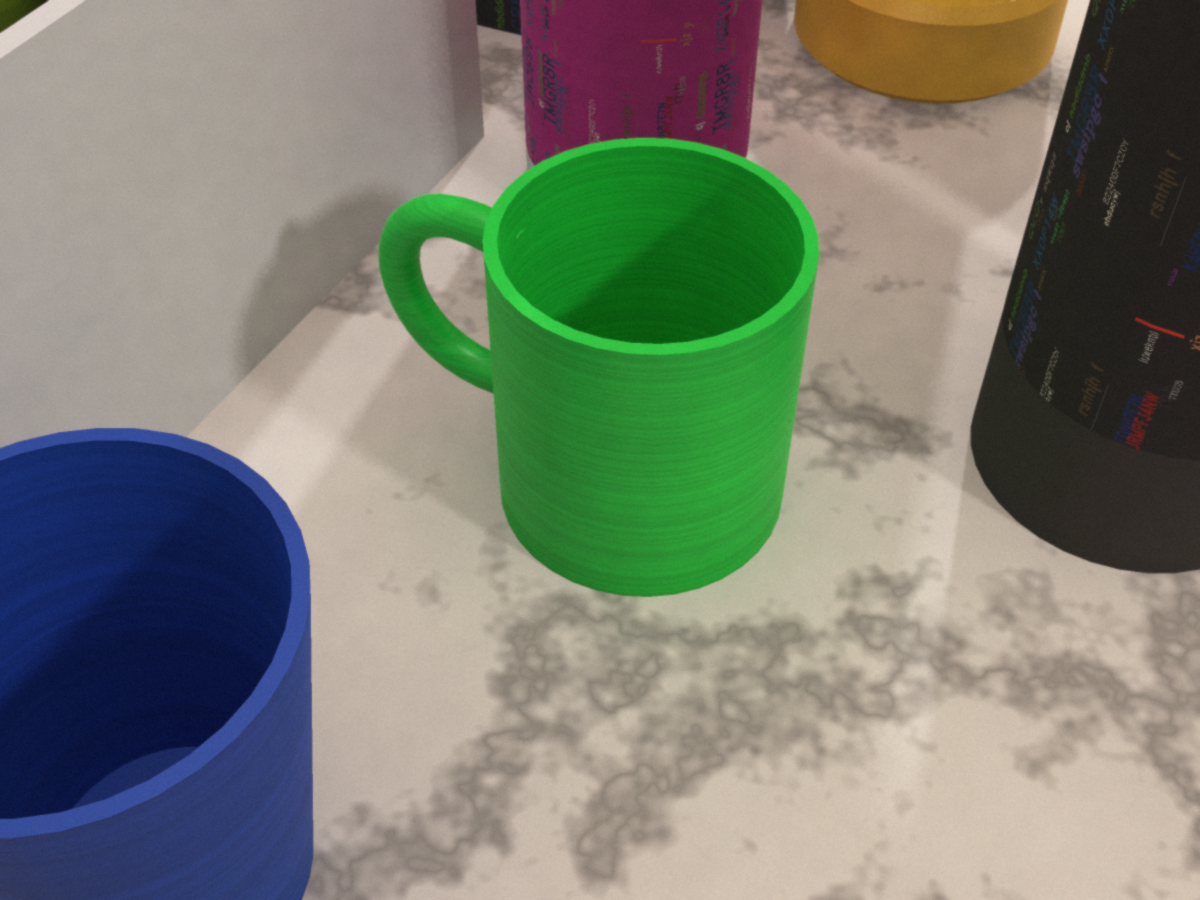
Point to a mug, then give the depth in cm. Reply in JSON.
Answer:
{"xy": [621, 418], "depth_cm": 29.3}

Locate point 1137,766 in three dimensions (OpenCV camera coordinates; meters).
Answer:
(0.114, 0.067, 0.308)

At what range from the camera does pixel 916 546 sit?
0.348 m

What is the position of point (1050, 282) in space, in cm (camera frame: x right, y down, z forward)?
(9.7, -3.6, 31.0)

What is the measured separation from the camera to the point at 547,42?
1.261 feet

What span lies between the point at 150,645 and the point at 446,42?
209mm

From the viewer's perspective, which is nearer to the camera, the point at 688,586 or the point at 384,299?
the point at 688,586

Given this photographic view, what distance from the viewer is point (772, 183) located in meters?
0.316

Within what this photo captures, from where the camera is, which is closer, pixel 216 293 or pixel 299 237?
pixel 216 293

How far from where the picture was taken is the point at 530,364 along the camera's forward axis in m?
0.296

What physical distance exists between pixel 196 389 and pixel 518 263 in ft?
0.319

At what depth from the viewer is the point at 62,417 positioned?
32.5 cm

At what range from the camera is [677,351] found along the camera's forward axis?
0.280m

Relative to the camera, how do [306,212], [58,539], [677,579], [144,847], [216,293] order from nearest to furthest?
1. [144,847]
2. [58,539]
3. [677,579]
4. [216,293]
5. [306,212]

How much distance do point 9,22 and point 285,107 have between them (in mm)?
72

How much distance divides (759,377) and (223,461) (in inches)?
4.28

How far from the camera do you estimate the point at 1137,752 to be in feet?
1.018

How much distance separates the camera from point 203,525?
10.28 inches
